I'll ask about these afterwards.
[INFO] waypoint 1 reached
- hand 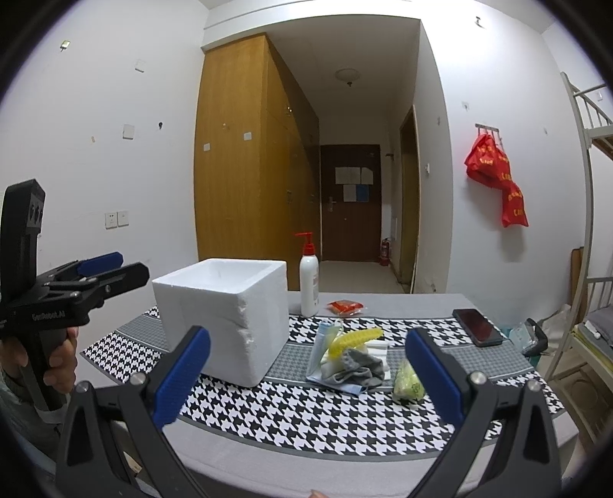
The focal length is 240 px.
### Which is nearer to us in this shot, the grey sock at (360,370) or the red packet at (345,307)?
The grey sock

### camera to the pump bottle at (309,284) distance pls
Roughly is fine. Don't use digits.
Five hundred thirty-five millimetres

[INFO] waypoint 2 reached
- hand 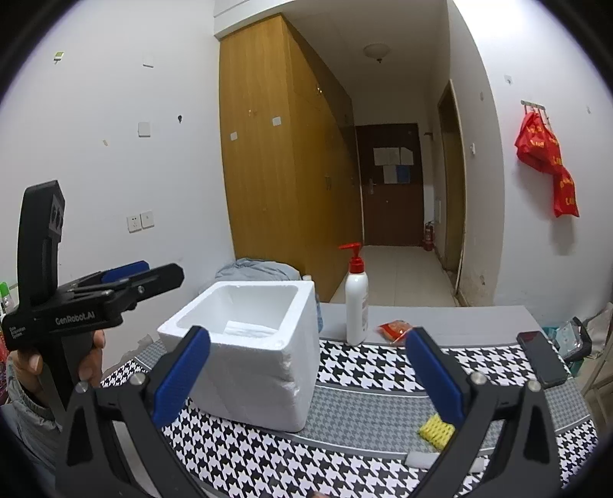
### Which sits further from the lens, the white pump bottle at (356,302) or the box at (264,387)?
The white pump bottle

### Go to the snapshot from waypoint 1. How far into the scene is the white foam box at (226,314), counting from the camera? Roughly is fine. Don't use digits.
Two hundred eighty-seven millimetres

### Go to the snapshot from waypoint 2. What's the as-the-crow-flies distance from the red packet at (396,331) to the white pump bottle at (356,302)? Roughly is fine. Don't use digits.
One hundred thirteen millimetres

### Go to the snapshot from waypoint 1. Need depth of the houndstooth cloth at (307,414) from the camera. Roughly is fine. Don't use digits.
Two hundred sixty-seven millimetres

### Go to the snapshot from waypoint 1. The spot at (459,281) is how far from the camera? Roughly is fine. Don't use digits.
One thousand two hundred ninety-three millimetres

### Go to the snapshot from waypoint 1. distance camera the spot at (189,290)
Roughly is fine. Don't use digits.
Two hundred ninety-nine millimetres

